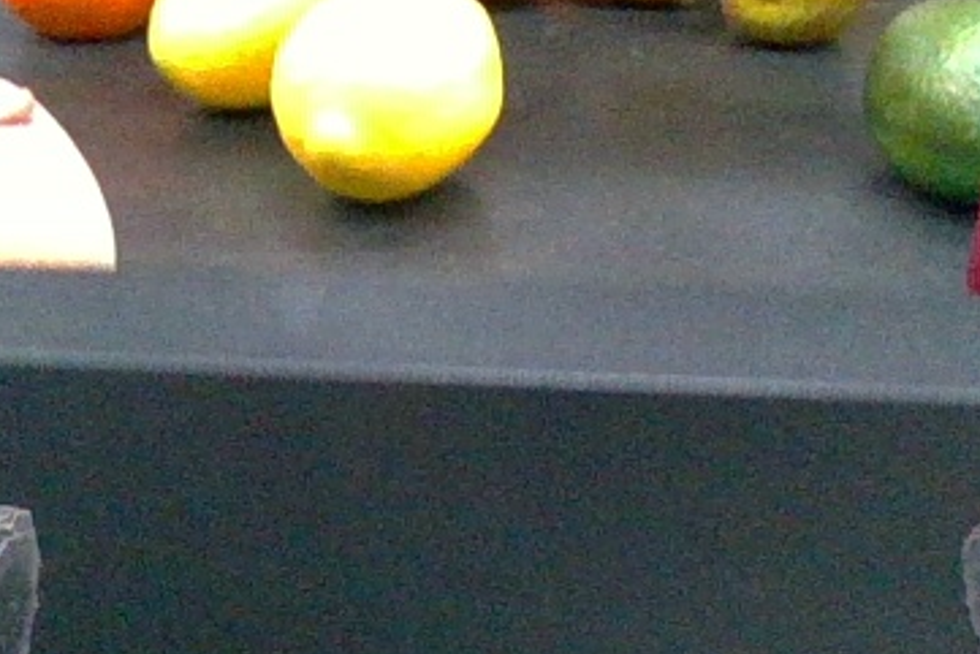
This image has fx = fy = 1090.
how far is the lemon @ (386, 77) in front of gripper along the direction its pointing
Roughly is fine. Write numbers in words.
two hundred thirty-seven millimetres
How far to the left or right of where the gripper is pointing is the lemon @ (386, 77)? Roughly is fine. Write numbers in words.
fourteen millimetres left
